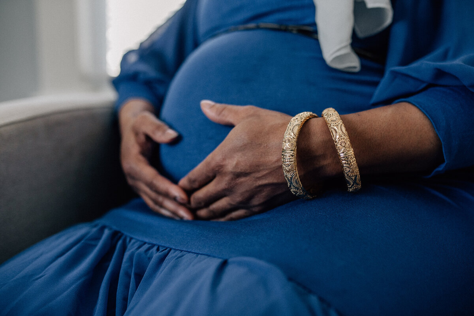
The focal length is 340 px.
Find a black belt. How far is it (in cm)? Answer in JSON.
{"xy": [304, 32], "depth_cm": 37.9}
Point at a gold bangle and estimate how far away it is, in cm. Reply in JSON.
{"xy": [292, 154], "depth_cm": 25.8}
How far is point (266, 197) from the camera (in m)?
0.294
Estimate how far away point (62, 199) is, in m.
0.408
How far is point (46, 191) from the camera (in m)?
0.385
